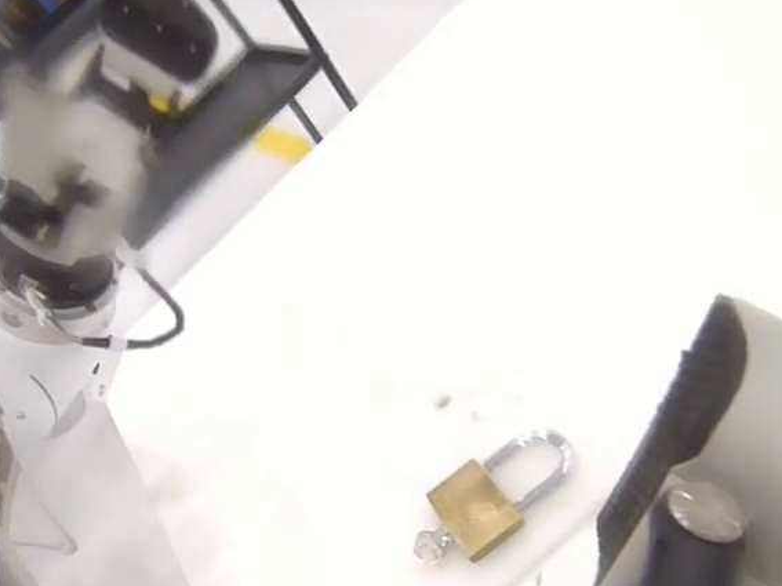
Input: Does the padlock at <479, 516> fit in 8 cm of space side to side?
A: Yes
B: No
Output: A
Input: For this image, determine the depth of the padlock at <479, 516>.
A: 34.0 cm
B: 6.5 cm
C: 19.6 cm
D: 11.3 cm
Output: A
Input: Give the true size of the padlock at <479, 516> along its longest axis.
A: 16.2 cm
B: 10.0 cm
Output: B
